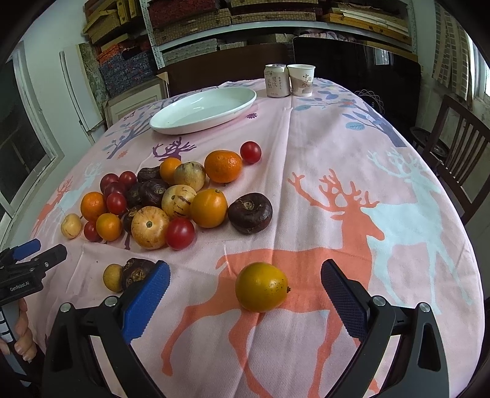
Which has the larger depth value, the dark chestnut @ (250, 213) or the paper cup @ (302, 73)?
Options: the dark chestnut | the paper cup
the paper cup
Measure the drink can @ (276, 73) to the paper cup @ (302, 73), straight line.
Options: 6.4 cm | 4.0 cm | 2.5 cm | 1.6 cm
6.4 cm
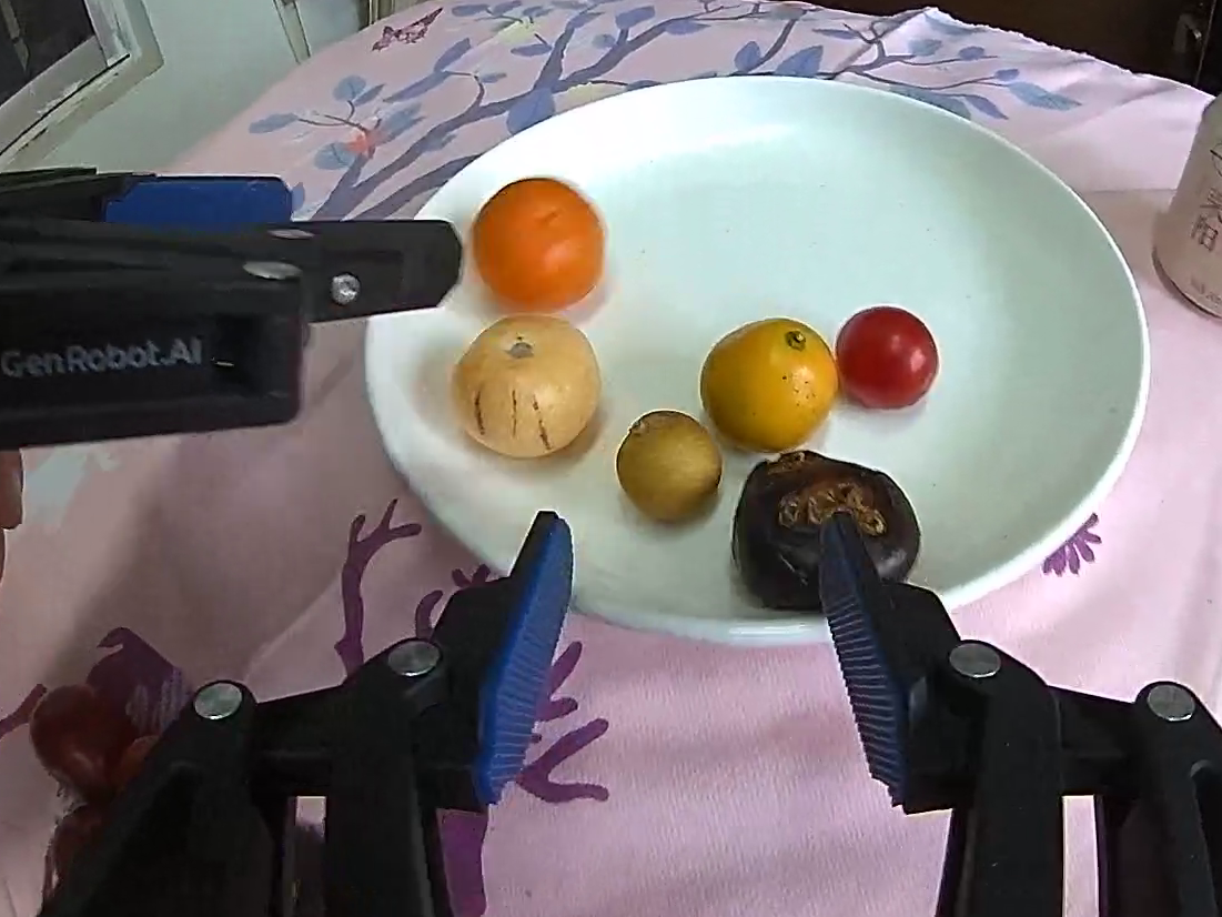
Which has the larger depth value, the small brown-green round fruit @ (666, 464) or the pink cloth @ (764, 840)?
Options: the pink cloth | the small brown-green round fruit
the small brown-green round fruit
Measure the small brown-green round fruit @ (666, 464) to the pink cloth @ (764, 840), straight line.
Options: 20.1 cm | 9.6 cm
9.6 cm
